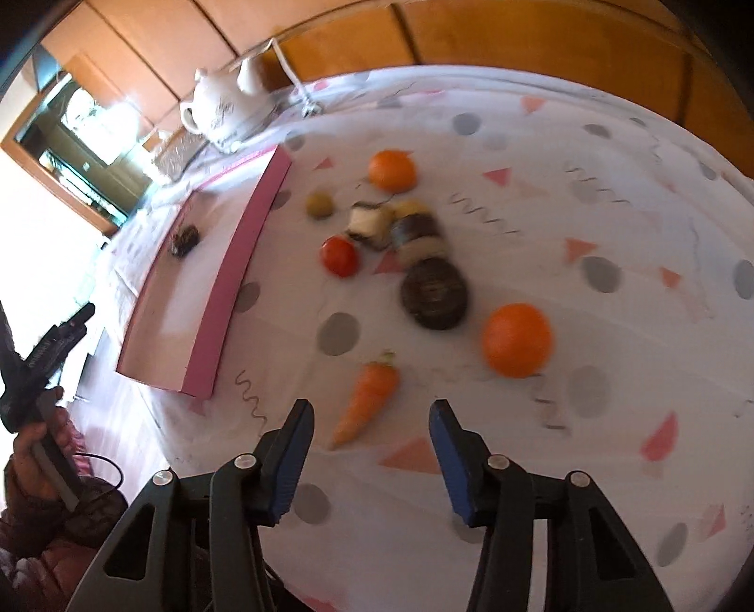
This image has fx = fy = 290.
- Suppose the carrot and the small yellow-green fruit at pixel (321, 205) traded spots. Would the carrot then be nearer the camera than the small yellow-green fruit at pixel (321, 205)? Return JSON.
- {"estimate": "no"}
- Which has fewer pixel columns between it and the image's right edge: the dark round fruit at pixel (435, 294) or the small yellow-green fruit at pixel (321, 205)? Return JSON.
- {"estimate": "the dark round fruit"}
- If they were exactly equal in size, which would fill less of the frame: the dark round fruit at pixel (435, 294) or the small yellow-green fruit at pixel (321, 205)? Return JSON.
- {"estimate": "the small yellow-green fruit"}
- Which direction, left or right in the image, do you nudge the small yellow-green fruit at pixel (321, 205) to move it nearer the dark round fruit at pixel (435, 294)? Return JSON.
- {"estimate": "right"}
